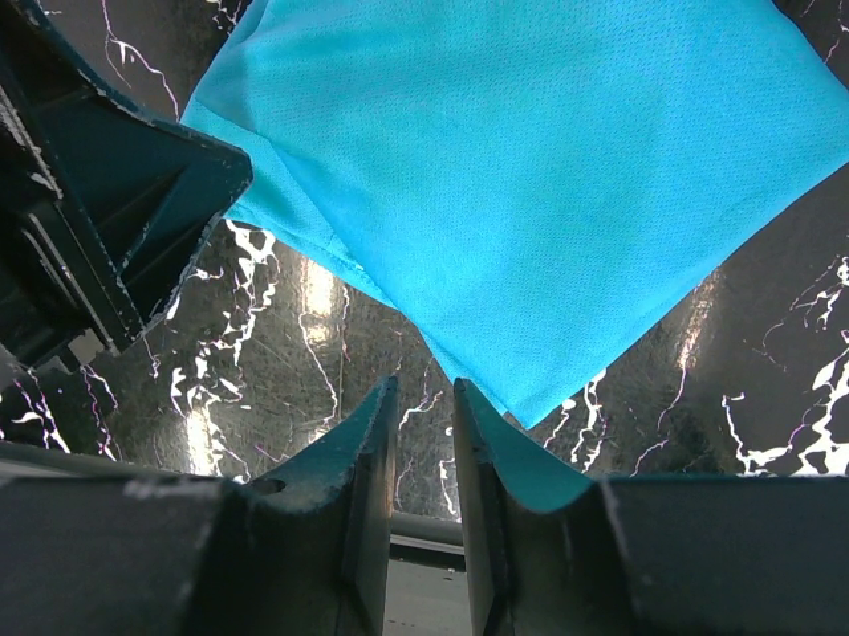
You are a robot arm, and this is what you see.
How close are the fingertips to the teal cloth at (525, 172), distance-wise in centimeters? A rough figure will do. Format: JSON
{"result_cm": 9}
